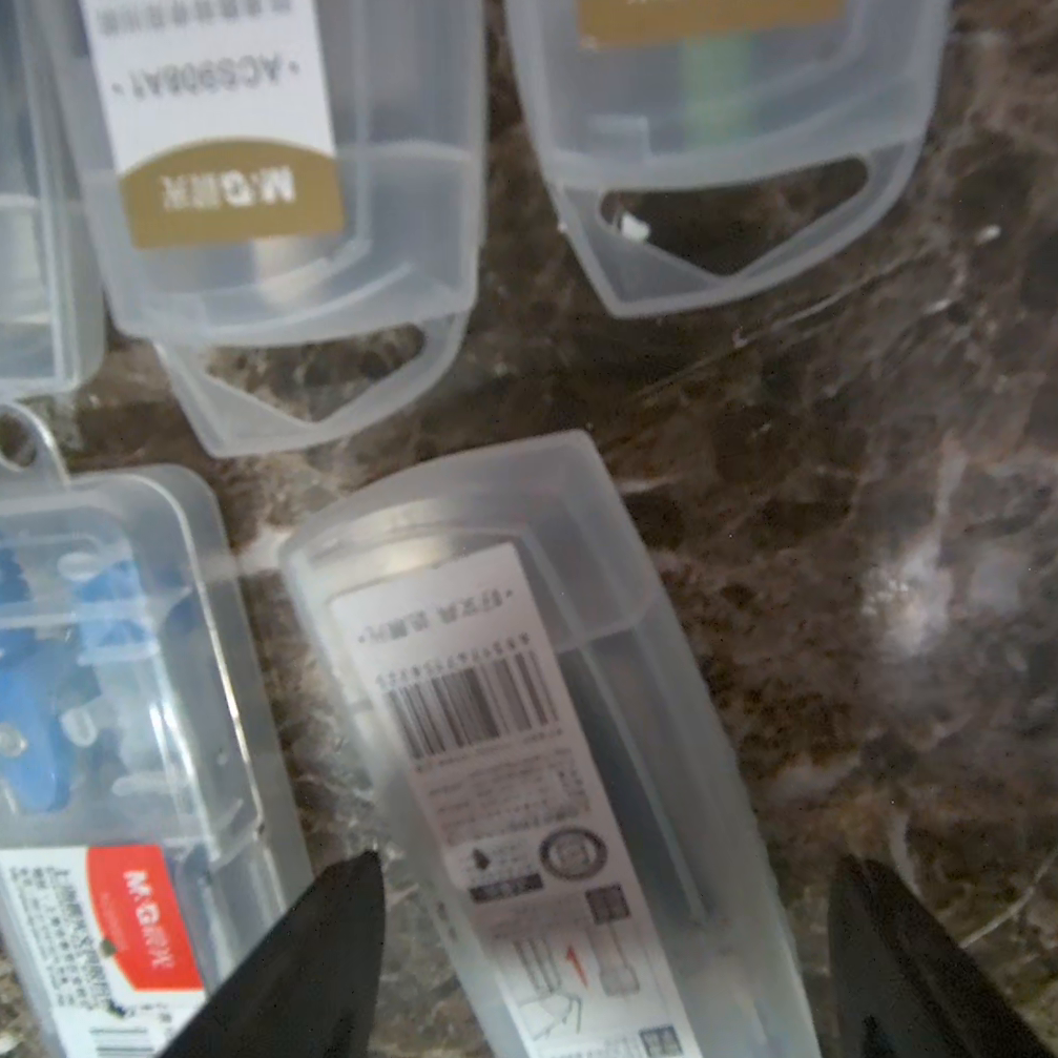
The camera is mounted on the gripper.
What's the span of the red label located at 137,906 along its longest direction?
2.3 centimeters
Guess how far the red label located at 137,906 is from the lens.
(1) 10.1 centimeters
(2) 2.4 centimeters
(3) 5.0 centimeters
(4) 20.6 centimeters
(1)
